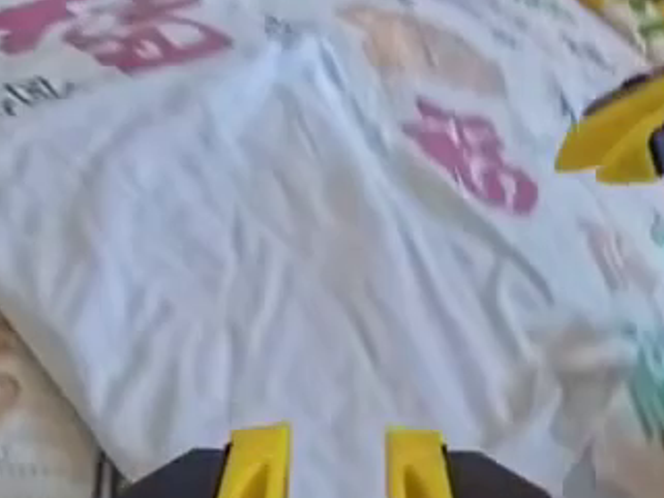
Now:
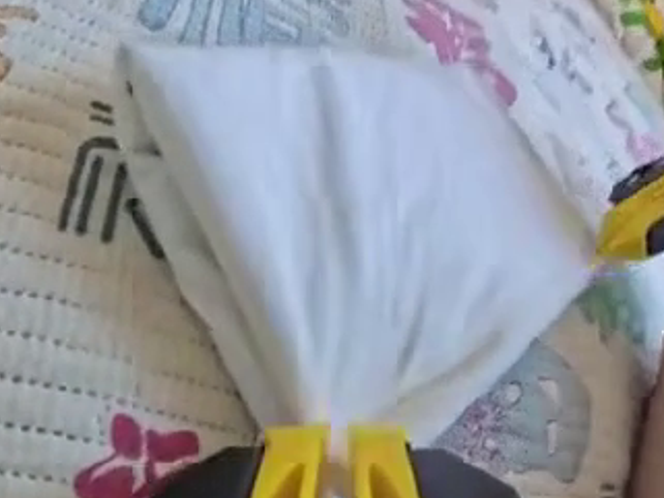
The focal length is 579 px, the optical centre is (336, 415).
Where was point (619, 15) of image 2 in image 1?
[638, 29]
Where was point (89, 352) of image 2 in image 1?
out of view
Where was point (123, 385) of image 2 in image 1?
out of view
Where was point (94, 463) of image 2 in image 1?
out of view
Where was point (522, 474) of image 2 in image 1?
out of view
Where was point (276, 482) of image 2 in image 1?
moved
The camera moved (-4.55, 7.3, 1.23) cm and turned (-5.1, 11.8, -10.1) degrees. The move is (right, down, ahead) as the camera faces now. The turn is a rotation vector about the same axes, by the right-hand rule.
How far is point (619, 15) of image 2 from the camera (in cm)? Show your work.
In image 1: (638, 29)
Lens distortion: too large to triangulate
Depth ≈ 94.2 cm
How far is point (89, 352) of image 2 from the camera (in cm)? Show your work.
In image 1: out of view, so can't triangulate
Depth ≈ 16.7 cm
